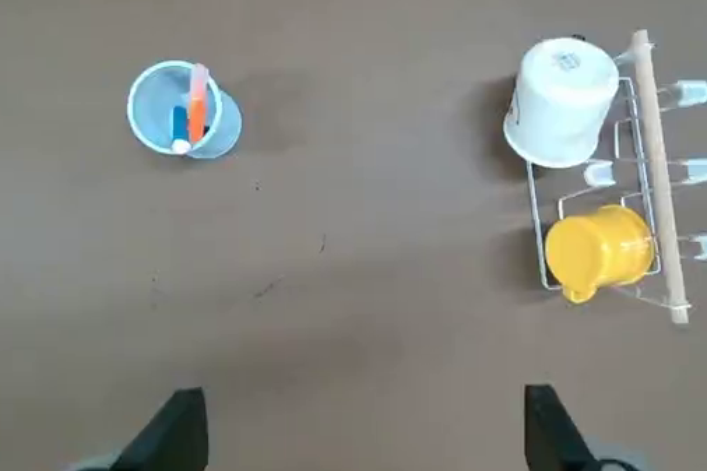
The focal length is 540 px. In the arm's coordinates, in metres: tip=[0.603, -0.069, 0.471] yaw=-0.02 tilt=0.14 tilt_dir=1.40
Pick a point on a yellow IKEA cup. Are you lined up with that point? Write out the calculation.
Yellow IKEA cup: at (601, 249)
Going straight down, the gripper lands at: (386, 255)
Error right in the image ≈ 0.185 m
Error up in the image ≈ 0.016 m
Image right, in the arm's axes = (cos(yaw), sin(yaw)) = (cos(-0.02), sin(-0.02)) = (1.000, -0.020)
Image up, in the arm's axes = (-sin(yaw), cos(yaw)) = (0.020, 1.000)
Move = error right × image right + error up × image up = 0.185 × (1.000, -0.020) + 0.016 × (0.020, 1.000) = (0.185, 0.012) m
Target = tip + move = (0.603, -0.069) + (0.185, 0.012) = (0.788, -0.057) m
Length of the move = √(0.185² + 0.012²) = 0.185 m
Lined up (within 0.02 m)? 0.185 ≥ 0.02, so no
